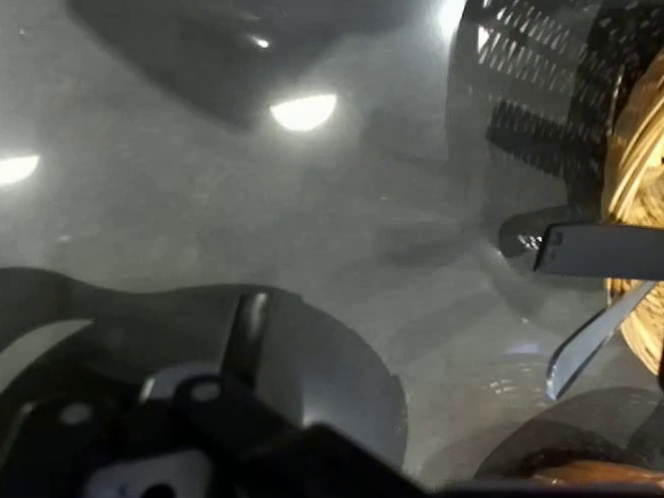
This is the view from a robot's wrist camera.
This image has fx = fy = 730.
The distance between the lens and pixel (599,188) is 339 millimeters.
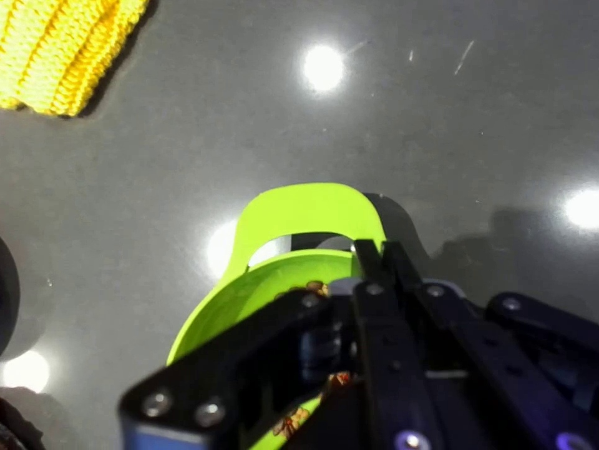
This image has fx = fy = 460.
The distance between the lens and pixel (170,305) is 369 millimeters.
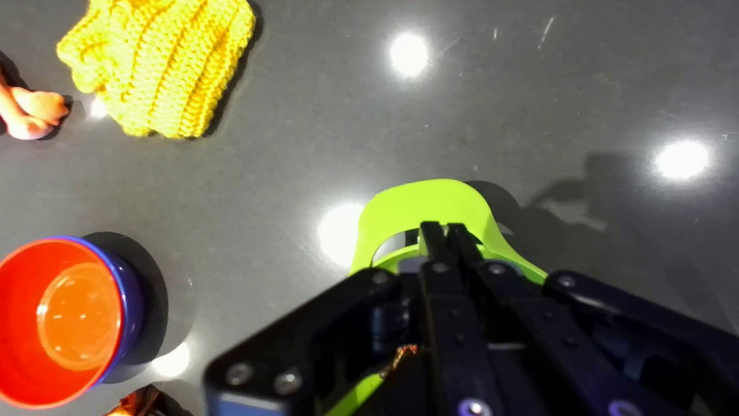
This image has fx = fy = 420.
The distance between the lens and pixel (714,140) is 310 millimeters.
